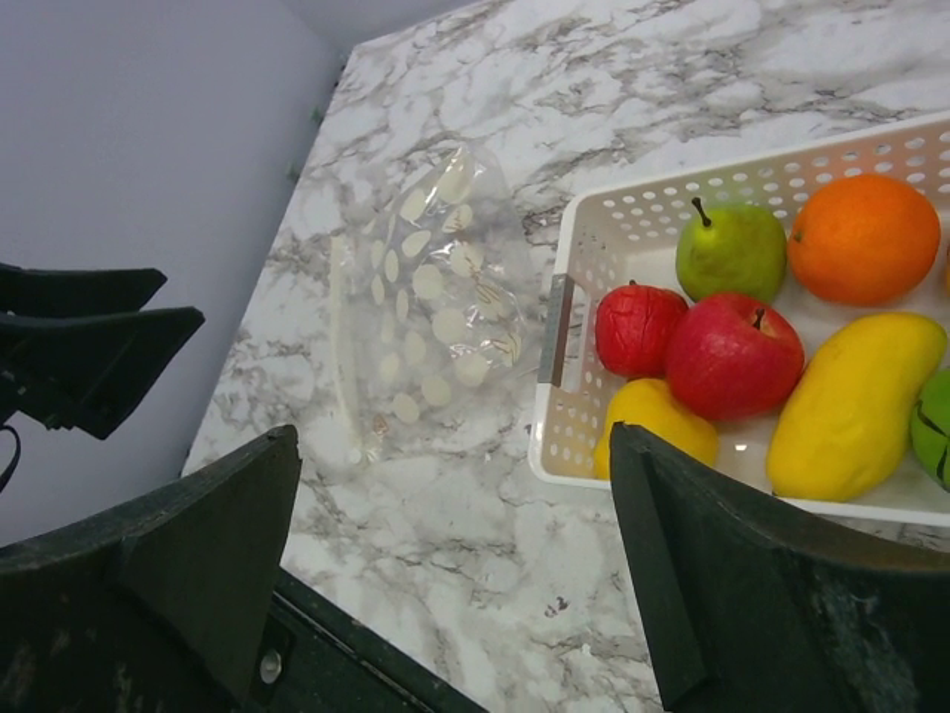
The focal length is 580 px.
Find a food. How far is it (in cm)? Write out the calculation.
Location: (866, 236)
Edge pixels: (864, 176), (864, 305)
Span in pixels = 305 - 176 = 129 px
Physical span: about 7.3 cm
Depth = focal length * physical span / span in pixels = 580 * 7.3 / 129 = 32.8 cm
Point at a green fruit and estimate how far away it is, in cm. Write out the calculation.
Location: (731, 251)
Edge pixels: (677, 247), (786, 260)
Span in pixels = sqrt((786 - 677)^2 + (260 - 247)^2) = 110 px
Physical span: about 6.7 cm
Depth = focal length * physical span / span in pixels = 580 * 6.7 / 110 = 35.3 cm
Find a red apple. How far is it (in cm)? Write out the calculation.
Location: (734, 355)
Edge pixels: (675, 331), (792, 390)
Span in pixels = sqrt((792 - 675)^2 + (390 - 331)^2) = 131 px
Physical span: about 7.2 cm
Depth = focal length * physical span / span in pixels = 580 * 7.2 / 131 = 31.9 cm
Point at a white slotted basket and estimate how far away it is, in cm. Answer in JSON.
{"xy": [621, 229], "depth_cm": 44.6}
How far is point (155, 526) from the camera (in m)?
0.08
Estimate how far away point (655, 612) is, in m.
0.11
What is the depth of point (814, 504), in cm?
27.7
